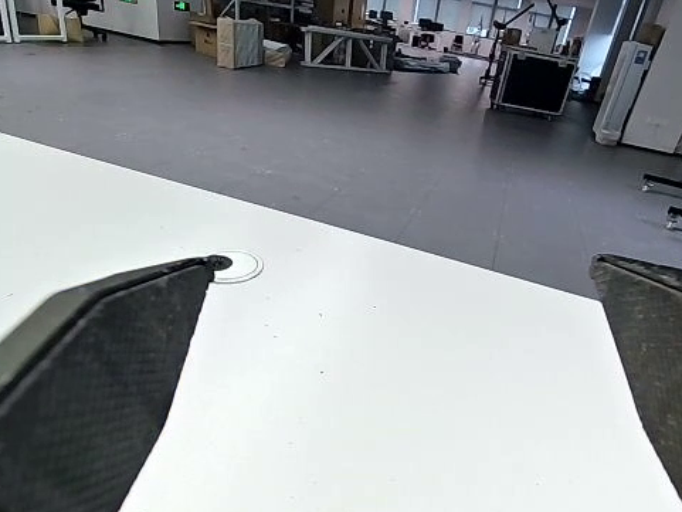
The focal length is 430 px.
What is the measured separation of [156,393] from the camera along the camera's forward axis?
0.084m

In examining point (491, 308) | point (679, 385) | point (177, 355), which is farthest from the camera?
point (491, 308)

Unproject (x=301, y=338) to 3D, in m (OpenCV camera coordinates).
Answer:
(-0.031, 0.065, 0.348)

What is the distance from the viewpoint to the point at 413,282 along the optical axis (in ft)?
1.415

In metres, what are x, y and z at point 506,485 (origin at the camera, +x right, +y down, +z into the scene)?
(0.099, 0.138, 0.252)

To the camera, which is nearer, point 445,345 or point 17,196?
point 445,345

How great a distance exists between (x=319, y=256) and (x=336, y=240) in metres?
0.043

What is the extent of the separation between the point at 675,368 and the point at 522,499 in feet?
0.725

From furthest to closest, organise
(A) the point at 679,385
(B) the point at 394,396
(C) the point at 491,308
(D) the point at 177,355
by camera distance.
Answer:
(C) the point at 491,308, (B) the point at 394,396, (D) the point at 177,355, (A) the point at 679,385

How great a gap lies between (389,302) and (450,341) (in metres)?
0.068

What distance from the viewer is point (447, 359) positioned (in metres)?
0.341

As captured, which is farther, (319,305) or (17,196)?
(17,196)

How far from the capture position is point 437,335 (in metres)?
0.364

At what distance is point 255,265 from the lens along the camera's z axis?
43.0 centimetres

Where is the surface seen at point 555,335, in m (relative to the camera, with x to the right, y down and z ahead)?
(0.196, 0.073, 0.377)

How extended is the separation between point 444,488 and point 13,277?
37.2 centimetres

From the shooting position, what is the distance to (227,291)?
0.392 m

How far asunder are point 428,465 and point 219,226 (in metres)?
0.341

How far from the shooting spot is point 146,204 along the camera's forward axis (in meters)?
0.517

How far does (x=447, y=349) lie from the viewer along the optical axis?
0.351m

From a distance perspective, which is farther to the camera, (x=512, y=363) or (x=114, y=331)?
(x=512, y=363)

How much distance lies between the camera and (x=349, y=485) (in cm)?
24.7

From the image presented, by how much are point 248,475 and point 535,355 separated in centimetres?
24.2
